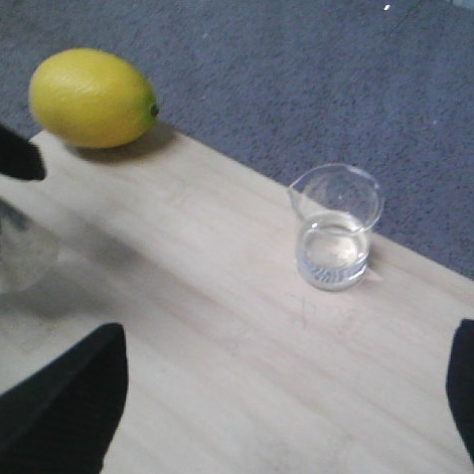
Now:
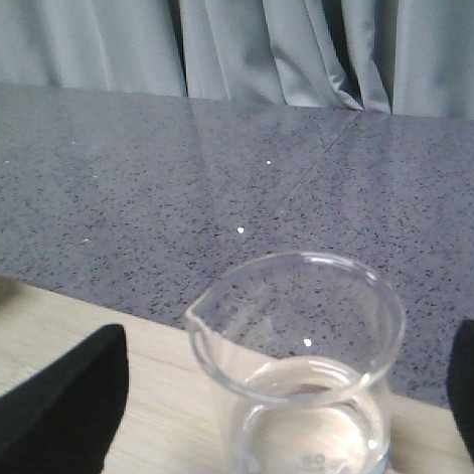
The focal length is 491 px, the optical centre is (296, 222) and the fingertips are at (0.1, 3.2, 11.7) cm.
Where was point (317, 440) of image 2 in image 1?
[335, 249]
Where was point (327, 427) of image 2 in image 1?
[341, 244]
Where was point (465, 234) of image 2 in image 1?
[461, 138]
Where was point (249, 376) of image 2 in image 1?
[310, 214]
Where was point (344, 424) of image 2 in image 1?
[349, 244]
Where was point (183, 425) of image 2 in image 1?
[271, 230]
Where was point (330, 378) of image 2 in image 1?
[347, 224]
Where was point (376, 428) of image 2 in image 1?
[364, 248]
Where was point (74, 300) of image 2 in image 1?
[209, 148]
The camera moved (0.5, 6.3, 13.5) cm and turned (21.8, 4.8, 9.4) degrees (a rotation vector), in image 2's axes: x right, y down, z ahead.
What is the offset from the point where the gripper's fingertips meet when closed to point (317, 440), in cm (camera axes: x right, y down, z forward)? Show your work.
Same point in image 1: (335, 249)
Lens distortion: small
Corrected for the turn = (335, 249) rotated by (-21.8, -4.8, -9.4) degrees = (316, 445)
Parallax in y = 445 - 440 = 5 px, too small to triangulate
Depth by eye ~ 15.1 cm
Right of the camera = (x - centre x) * depth / focal length = (317 - 296) * 15.1 / 491 = 0.6 cm
Down from the camera = (y - centre y) * depth / focal length = (440 - 222) * 15.1 / 491 = 6.7 cm
From the fingertips = (right, down, depth) - fingertips = (0.6, 6.7, 15.1) - (0.1, 3.2, 11.7) = (0.5, 3.5, 3.4) cm
Is that point where the fingertips would close? no
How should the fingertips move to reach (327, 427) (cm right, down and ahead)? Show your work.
Same point in image 1: (341, 244)
Lens distortion: small
Corrected for the turn = (341, 244) rotated by (-21.8, -4.8, -9.4) degrees = (321, 438)
Parallax in y = 438 - 427 = 11 px
Pixels from centre = 438 - 222 = 216 px
Depth = (focal length * move down - pixels from centre * move ahead) / parallax = (491 * 6.3 - 216 * 13.5) / 11 = (3093.3 - 2916) / 11 = 177.3 / 11 = 16.1 cm
Right of the camera = (x - centre x) * depth / focal length = (327 - 296) * 16.1 / 491 = 1.0 cm
Down from the camera = (y - centre y) * depth / focal length = (427 - 222) * 16.1 / 491 = 6.7 cm
From the fingertips = (right, down, depth) - fingertips = (1.0, 6.7, 16.1) - (0.1, 3.2, 11.7) = (0.9, 3.5, 4.4) cm
Is that point where the fingertips would close? no
